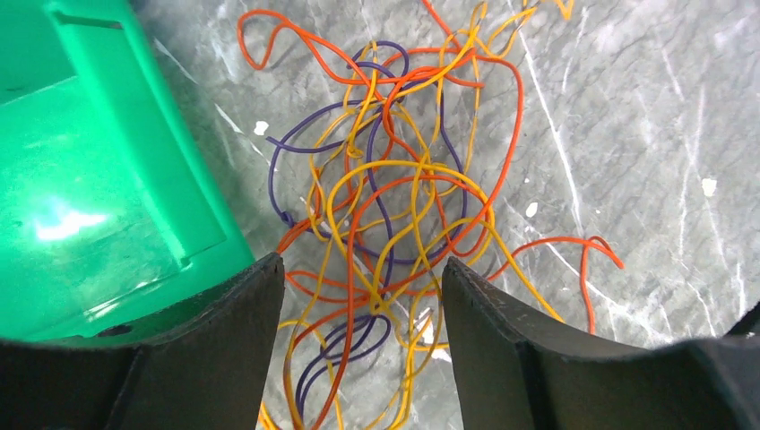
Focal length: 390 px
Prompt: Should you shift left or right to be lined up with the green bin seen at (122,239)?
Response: Left

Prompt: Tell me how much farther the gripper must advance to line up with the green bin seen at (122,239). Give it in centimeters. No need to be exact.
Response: About 2 centimeters

